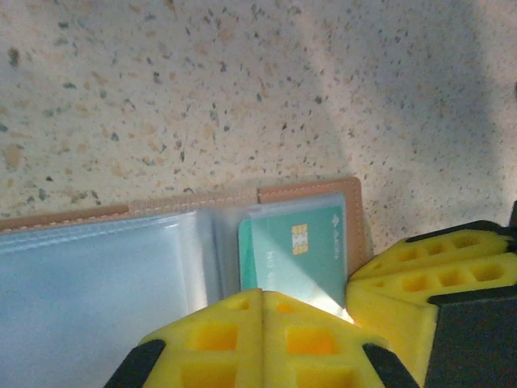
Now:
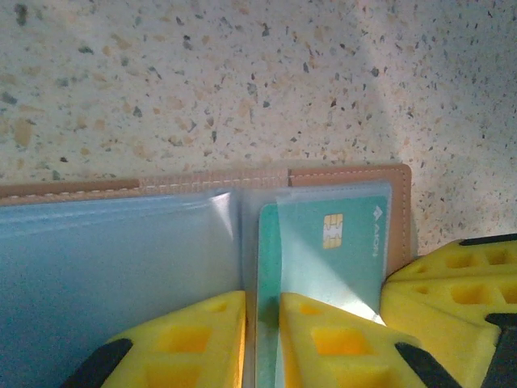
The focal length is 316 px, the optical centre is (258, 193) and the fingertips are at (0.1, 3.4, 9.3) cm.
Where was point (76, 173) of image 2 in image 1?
[60, 190]
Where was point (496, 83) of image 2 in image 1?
[421, 108]
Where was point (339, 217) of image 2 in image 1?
[304, 227]
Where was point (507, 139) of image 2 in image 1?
[436, 154]
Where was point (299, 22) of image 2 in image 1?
[251, 60]
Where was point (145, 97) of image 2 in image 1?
[121, 124]
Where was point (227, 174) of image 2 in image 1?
[203, 196]
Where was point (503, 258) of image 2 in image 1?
[439, 249]
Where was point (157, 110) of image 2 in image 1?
[132, 135]
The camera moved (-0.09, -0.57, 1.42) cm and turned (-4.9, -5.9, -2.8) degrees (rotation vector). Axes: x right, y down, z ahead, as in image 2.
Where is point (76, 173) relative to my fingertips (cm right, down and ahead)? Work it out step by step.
In image 1: (60, 190)
Lens distortion: small
Corrected for the turn = (60, 190) rotated by (4.9, 5.9, 2.8) degrees = (103, 155)
Shift in x = 103 - 76 = 27 px
Pixels from centre = 103 - 258 = -155 px
Depth = (focal length * move right - pixels from centre * move ahead) / shift = (316 * (-0.09) - (-155) * 1.42) / 27 = (-28.44 - (-220.1)) / 27 = 191.66 / 27 = 7.1 cm
Right of the camera = (x - centre x) * depth / focal length = (76 - 258) * 7.1 / 316 = -4.1 cm
Down from the camera = (y - centre y) * depth / focal length = (173 - 193) * 7.1 / 316 = -0.4 cm
From the fingertips = (right, down, depth) - fingertips = (-4.1, -0.4, 7.1) - (0.1, 3.4, 9.3) = (-4.2, -3.8, -2.2) cm
Would closing now pinch that exact spot? no
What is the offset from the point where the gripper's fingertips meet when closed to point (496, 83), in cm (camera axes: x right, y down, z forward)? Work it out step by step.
In image 1: (421, 108)
Lens distortion: small
Corrected for the turn = (421, 108) rotated by (4.9, 5.9, 2.8) degrees = (475, 82)
Shift in x = 475 - 496 = -21 px
Pixels from centre = 475 - 258 = 217 px
Depth = (focal length * move right - pixels from centre * move ahead) / shift = (316 * (-0.09) - 217 * 1.42) / (-21) = (-28.44 - 308.14) / (-21) = -336.58 / (-21) = 16.0 cm
Right of the camera ≈ 12.2 cm
Down from the camera ≈ -5.6 cm
From the fingertips = (right, down, depth) - fingertips = (12.2, -5.6, 16.0) - (0.1, 3.4, 9.3) = (12.1, -9.0, 6.7) cm
Would closing now pinch that exact spot? no
